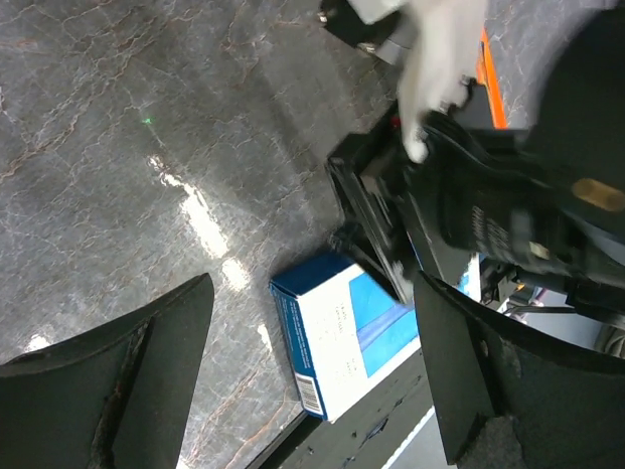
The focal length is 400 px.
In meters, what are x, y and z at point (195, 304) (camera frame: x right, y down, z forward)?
(-0.038, 0.023, 0.128)

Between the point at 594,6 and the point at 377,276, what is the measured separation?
1.548 ft

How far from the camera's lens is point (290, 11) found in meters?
0.232

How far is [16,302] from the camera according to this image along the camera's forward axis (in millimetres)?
182

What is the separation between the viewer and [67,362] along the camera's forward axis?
7.0 cm

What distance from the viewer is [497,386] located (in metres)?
0.080

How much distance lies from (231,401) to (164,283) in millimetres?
101

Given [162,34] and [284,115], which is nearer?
[162,34]

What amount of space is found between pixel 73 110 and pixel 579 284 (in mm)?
441

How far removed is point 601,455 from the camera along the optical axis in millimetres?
56

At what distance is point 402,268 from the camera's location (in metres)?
0.203

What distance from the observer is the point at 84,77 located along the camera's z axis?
179 millimetres

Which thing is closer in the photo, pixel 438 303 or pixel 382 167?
pixel 438 303

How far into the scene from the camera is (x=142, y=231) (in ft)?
0.685

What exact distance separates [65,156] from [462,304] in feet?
0.591

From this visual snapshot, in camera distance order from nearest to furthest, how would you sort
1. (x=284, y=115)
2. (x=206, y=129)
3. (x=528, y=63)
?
1. (x=206, y=129)
2. (x=284, y=115)
3. (x=528, y=63)

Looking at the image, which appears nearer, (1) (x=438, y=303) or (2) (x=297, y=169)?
(1) (x=438, y=303)

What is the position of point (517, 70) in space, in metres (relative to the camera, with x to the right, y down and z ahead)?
(0.206, -0.164, 0.390)

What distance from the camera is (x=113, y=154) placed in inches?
7.59

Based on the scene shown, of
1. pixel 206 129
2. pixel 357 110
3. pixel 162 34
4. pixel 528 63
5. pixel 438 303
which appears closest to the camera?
pixel 438 303

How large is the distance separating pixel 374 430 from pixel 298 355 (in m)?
0.157

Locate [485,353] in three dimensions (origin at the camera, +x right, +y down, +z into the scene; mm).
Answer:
(38, 26, 85)

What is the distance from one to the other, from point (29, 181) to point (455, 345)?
0.187m
